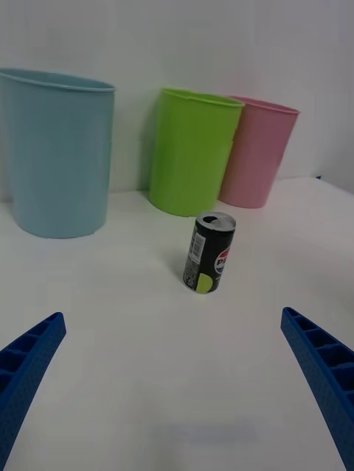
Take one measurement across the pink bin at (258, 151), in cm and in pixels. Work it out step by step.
Physical size ≈ 26.1 cm
Opposite edges: (241, 207), (264, 102)
Size in the image = √((264 - 241)² + (207 - 102)²) = 107 px
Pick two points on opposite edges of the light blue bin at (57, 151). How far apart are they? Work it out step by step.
Physical size ≈ 26.6 cm
Opposite edges: (47, 237), (58, 74)
Size in the image = √((58 - 47)² + (237 - 74)²) = 163 px
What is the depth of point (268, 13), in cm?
60.9
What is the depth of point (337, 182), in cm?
112.0
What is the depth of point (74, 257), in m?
0.428
